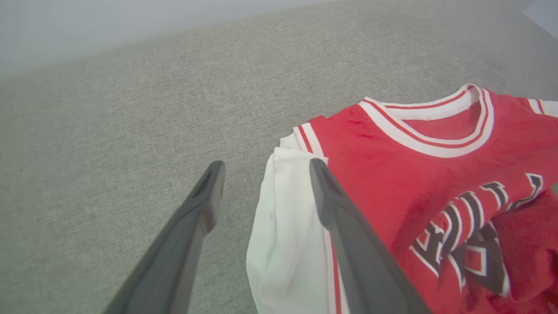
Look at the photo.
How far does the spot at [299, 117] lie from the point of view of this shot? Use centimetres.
about 21.6cm
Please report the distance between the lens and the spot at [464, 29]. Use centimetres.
about 31.8cm
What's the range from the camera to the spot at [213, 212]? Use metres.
about 0.084m
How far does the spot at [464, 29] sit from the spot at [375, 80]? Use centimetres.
about 22.5cm
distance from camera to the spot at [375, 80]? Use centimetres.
about 24.5cm
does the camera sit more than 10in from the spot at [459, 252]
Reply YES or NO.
NO
